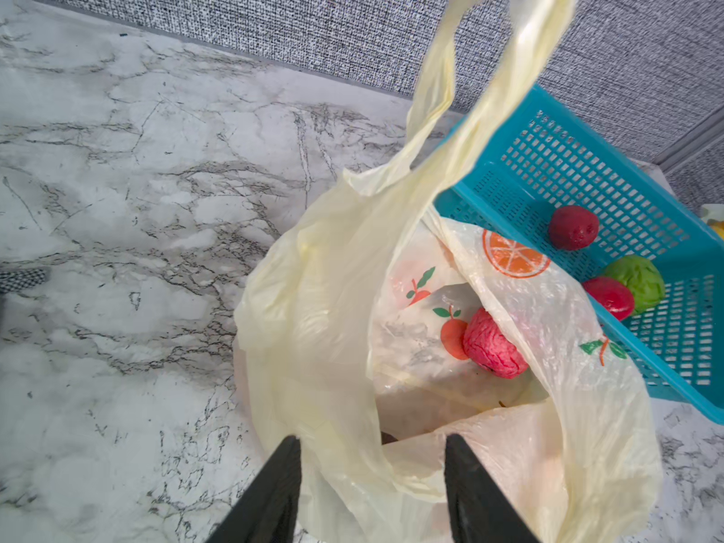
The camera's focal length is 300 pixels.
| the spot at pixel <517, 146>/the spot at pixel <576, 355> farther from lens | spot at pixel <517, 146> |
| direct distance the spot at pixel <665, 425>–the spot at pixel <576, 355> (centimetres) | 28 |
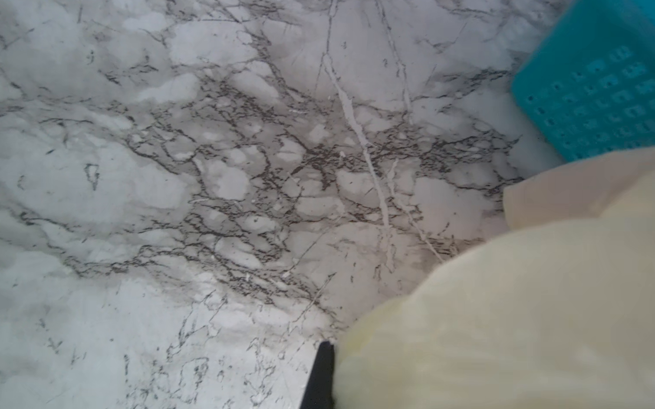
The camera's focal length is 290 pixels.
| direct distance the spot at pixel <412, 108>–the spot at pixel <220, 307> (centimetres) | 18 |
